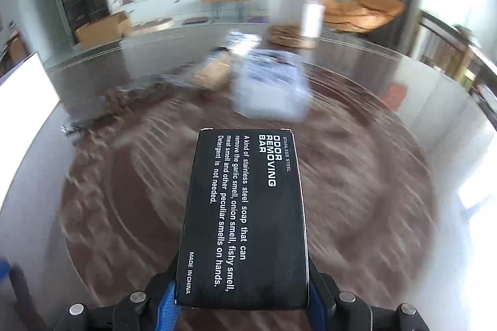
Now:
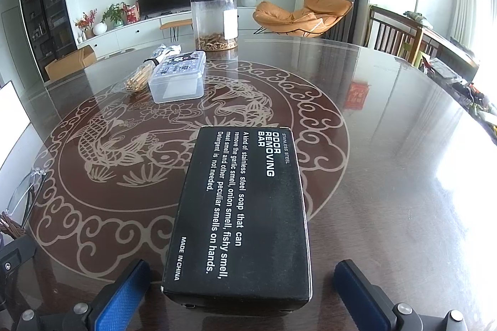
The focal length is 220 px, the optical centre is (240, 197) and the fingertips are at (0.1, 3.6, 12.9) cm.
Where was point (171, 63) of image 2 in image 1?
[262, 64]
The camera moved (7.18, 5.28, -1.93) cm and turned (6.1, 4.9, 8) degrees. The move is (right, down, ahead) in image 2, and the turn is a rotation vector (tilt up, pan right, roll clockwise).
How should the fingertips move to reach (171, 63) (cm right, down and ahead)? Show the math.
Match in image 1: (262, 64)
Lens distortion: too large to triangulate
Depth by eye: about 23.4 cm
Right of the camera: about -8.8 cm
Down from the camera: about -17.2 cm
Offset = (right, down, depth) - fingertips = (-8.8, -17.2, 23.4) - (0.1, 3.6, 12.9) = (-8.9, -20.8, 10.5) cm
Is that point where the fingertips would close? no
